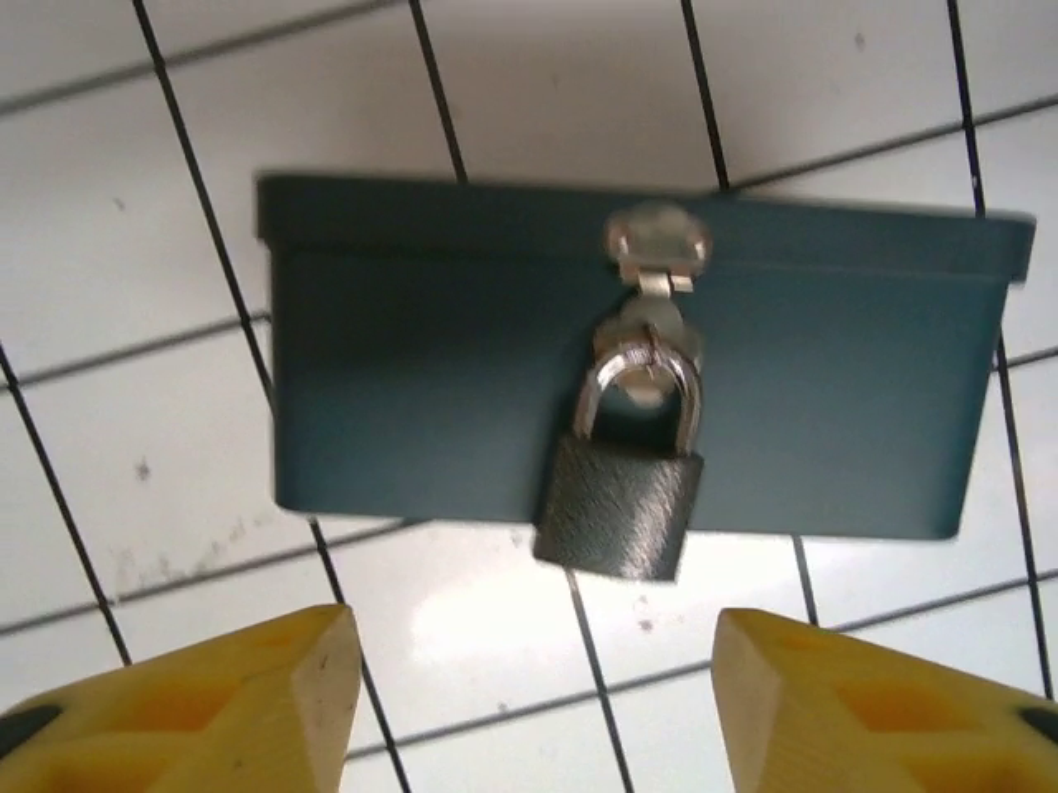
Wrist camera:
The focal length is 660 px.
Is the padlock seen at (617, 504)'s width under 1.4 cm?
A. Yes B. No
B
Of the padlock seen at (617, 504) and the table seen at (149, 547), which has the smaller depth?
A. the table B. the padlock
B
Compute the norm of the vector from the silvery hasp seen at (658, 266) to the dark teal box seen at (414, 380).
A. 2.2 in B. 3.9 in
A
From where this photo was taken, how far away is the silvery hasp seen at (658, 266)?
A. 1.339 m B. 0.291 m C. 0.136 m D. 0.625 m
C
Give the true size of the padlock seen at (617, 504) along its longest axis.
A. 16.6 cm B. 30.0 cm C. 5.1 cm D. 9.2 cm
C
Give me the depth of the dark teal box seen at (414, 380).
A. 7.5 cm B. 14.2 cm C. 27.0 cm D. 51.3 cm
B
